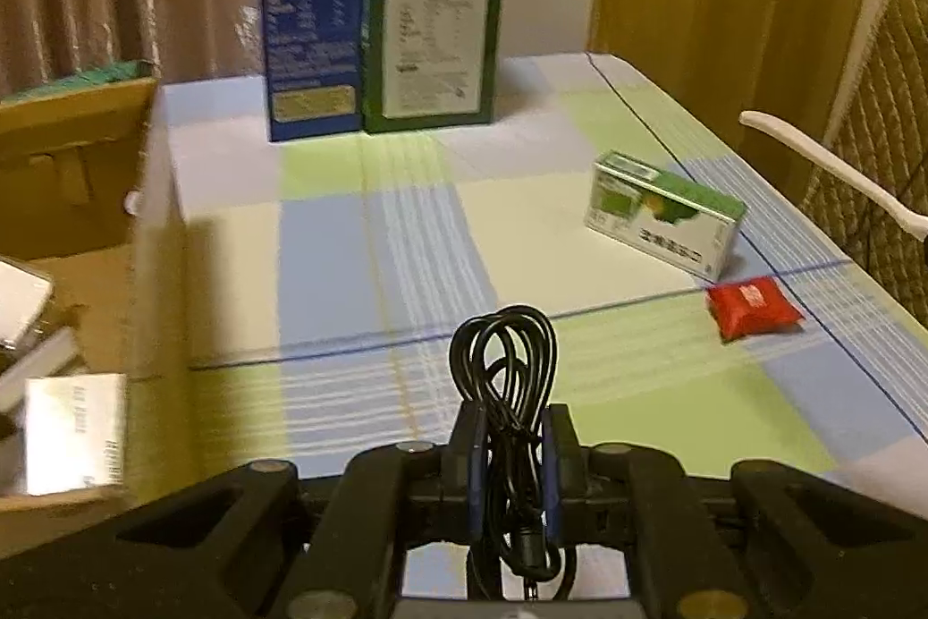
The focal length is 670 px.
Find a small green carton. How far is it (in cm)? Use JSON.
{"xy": [665, 215], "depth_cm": 48.2}
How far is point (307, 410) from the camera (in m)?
0.357
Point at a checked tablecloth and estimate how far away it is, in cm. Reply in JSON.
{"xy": [346, 257], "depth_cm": 47.1}
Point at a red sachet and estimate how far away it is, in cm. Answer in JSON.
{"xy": [753, 309], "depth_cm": 43.5}
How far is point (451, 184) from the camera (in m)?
0.564
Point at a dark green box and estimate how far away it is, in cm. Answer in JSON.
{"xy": [433, 24], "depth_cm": 57.6}
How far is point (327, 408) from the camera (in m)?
0.360
